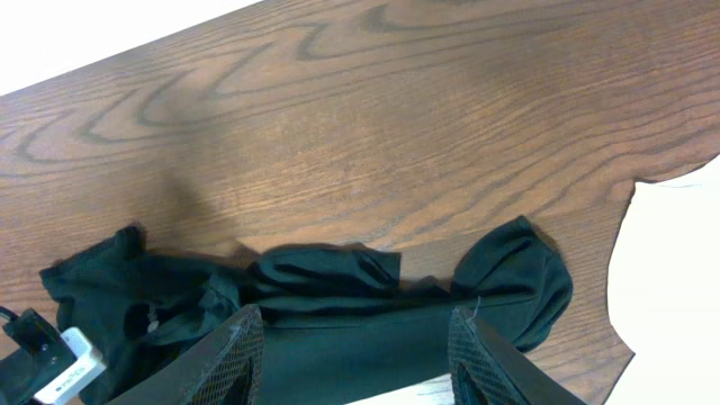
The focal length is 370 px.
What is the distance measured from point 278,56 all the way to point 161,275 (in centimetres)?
30.1

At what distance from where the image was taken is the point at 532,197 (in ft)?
1.220

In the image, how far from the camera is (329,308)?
1.285 ft

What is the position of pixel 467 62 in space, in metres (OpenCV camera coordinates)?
(0.123, -0.153, 0.404)

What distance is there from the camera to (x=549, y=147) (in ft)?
1.228

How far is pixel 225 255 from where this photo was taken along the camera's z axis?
0.438 meters

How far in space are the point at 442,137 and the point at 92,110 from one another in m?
0.484

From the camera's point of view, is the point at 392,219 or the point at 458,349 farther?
the point at 392,219

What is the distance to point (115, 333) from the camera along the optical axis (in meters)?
0.393

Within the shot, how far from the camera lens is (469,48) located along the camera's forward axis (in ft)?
1.331

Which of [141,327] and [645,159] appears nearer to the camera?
[645,159]

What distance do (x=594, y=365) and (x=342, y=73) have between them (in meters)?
0.401

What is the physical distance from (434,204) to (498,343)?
12.74 inches

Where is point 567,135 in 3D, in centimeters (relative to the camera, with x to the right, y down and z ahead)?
(21.6, -6.7, 37.2)

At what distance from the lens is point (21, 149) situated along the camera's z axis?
53.1cm

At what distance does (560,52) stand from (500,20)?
0.074 metres

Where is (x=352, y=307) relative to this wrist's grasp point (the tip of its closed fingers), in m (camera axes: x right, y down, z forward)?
(-0.004, 0.079, 0.293)

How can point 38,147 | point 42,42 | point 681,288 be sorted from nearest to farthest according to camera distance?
point 681,288
point 42,42
point 38,147

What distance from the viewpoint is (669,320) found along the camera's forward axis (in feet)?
1.083

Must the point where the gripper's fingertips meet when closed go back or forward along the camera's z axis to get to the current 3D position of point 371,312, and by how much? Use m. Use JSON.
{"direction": "forward", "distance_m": 0.289}

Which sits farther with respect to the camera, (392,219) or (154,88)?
(154,88)

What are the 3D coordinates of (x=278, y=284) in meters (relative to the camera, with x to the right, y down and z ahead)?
(-0.088, 0.094, 0.411)

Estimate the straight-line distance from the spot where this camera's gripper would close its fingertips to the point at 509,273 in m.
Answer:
0.304

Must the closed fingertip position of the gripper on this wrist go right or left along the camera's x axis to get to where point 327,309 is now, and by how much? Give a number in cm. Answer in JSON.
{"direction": "left", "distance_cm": 3.1}

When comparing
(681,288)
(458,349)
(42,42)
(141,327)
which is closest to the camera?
(458,349)

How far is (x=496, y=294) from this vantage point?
35.8cm

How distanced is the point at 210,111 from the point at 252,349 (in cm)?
43.7
